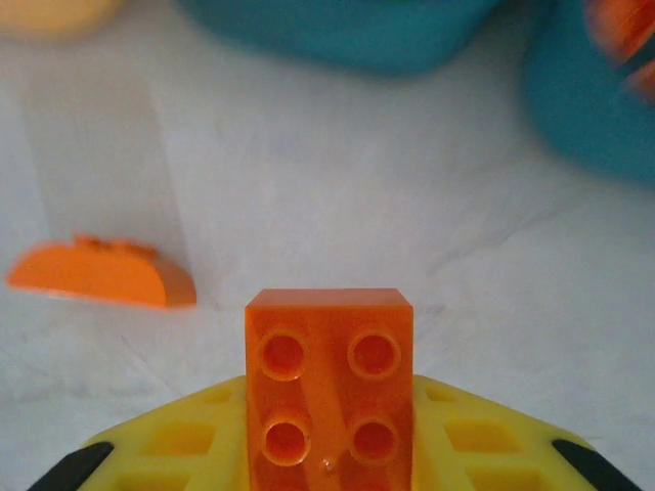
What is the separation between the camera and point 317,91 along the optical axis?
0.188 meters

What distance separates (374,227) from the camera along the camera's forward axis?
18.0 centimetres

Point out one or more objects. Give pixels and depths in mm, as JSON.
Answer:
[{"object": "curved orange lego", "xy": [103, 273], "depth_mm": 151}, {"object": "orange four-stud lego", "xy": [330, 378], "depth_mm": 70}]

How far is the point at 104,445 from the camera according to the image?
0.062 meters

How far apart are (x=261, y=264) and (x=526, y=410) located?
12.9 cm

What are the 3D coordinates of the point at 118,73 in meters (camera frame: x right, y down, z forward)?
(-0.100, -0.085, 0.194)

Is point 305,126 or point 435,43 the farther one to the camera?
point 305,126

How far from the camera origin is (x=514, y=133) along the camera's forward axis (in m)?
0.181

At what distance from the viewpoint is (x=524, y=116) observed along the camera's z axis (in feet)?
0.597

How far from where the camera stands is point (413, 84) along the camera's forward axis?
18.6cm

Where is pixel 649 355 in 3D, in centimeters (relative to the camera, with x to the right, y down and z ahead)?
(13.8, 4.6, 16.8)

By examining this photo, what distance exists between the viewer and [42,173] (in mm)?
190

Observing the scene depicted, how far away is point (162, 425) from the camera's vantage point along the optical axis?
0.068 meters

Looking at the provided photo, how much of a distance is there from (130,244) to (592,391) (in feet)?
0.668

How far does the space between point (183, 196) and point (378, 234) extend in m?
0.091

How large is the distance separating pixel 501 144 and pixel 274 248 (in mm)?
113

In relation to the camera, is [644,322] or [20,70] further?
[20,70]
